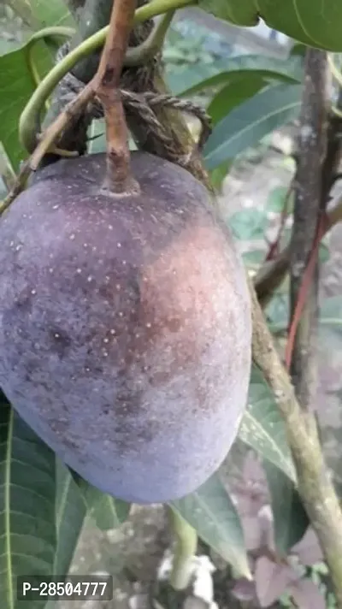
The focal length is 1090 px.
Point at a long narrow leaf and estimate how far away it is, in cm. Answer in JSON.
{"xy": [216, 522], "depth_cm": 49.2}
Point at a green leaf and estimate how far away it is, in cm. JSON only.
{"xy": [232, 68], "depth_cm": 58.0}
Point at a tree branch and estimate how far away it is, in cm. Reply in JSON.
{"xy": [307, 226], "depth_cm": 50.7}
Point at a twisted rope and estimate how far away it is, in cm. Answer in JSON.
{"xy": [142, 104], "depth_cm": 34.6}
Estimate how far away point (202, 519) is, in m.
0.493
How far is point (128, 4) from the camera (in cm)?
31.4
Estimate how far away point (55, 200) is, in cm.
34.0
